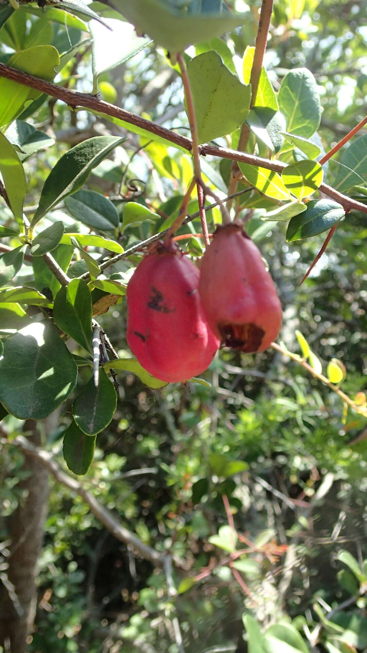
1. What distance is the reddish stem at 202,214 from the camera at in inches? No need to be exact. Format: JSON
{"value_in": 6}
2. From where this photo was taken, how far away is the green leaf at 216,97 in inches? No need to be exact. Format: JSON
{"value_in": 6}
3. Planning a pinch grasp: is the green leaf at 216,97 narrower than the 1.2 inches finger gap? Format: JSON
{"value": true}
